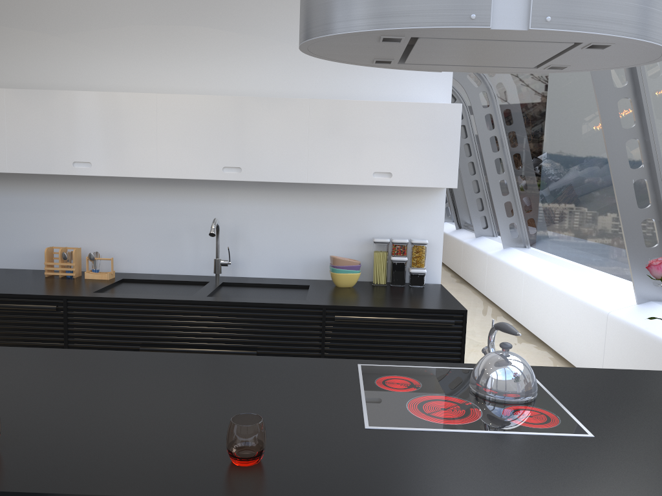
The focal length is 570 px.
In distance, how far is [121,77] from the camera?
3835 mm

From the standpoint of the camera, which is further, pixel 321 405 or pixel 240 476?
pixel 321 405

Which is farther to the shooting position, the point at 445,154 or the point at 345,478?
the point at 445,154

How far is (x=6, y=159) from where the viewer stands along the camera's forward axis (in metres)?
3.57

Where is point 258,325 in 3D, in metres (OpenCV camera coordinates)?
(-0.40, 0.43, 3.19)

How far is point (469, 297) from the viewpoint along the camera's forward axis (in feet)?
26.0

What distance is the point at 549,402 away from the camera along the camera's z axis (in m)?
1.84

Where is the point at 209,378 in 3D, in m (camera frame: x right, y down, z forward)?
(-0.41, 0.45, 1.95)

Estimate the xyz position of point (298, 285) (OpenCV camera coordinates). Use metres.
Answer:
(-0.21, 0.24, 3.75)

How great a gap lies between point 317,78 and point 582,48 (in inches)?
94.6

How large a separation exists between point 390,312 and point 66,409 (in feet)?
6.15

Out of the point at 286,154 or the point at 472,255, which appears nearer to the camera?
the point at 286,154

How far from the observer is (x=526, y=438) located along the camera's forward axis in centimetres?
157

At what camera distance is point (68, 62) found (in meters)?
3.83

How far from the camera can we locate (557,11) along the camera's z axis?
1.45 m

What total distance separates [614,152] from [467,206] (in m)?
6.53

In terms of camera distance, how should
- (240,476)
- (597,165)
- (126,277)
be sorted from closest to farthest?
1. (240,476)
2. (126,277)
3. (597,165)

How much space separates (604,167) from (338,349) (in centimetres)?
314

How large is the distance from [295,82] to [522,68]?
84.4 inches

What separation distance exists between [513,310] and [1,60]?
543 centimetres

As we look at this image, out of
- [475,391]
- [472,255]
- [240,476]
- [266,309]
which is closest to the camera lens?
[240,476]

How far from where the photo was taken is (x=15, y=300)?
3.19 meters

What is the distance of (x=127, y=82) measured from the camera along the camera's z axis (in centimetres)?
384
